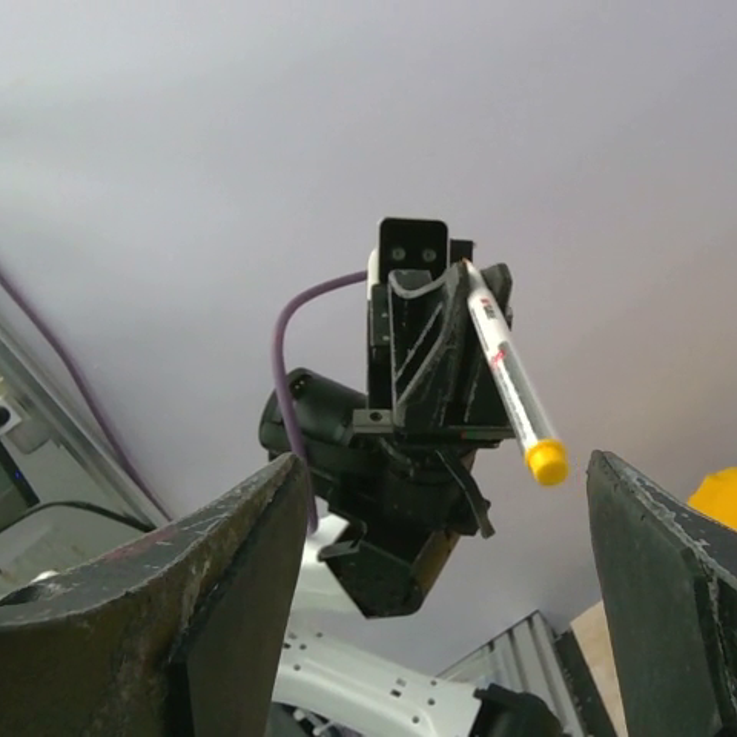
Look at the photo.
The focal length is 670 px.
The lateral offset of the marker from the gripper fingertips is 0.023m to the right.
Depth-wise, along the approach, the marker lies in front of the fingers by 0.014m.
